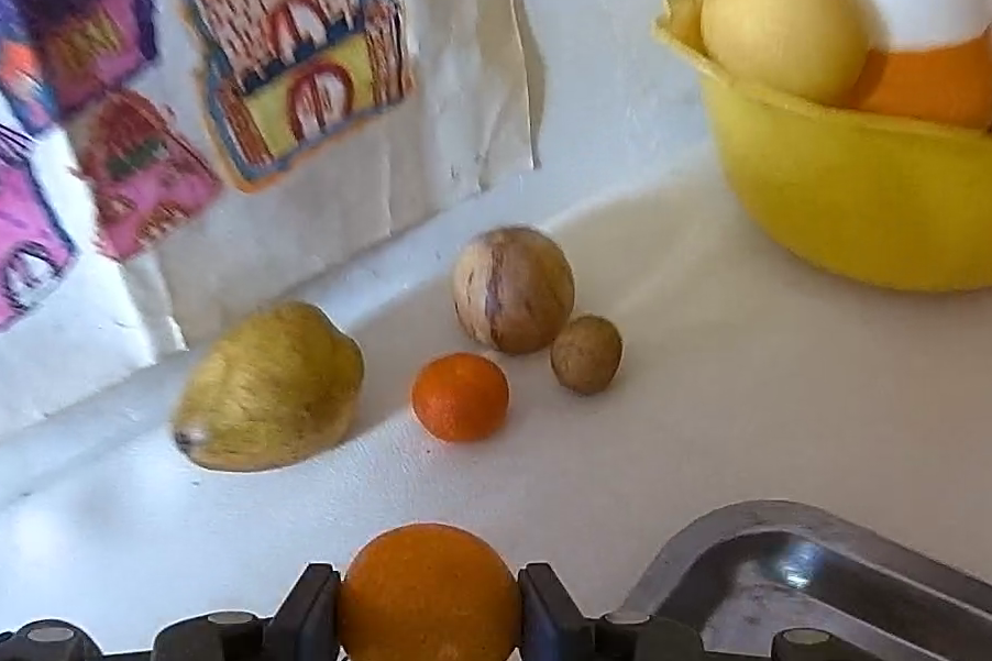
To pass between the yellow-green fruit @ (268, 396) and the brown round fruit @ (514, 277) without going around either, which side of the brown round fruit @ (514, 277) should the fingers skim past, left or right?
left
Measuring horizontal pixel position from the image's left edge, is the yellow-green fruit @ (268, 396) farther from that edge than the brown round fruit @ (514, 277)?
no
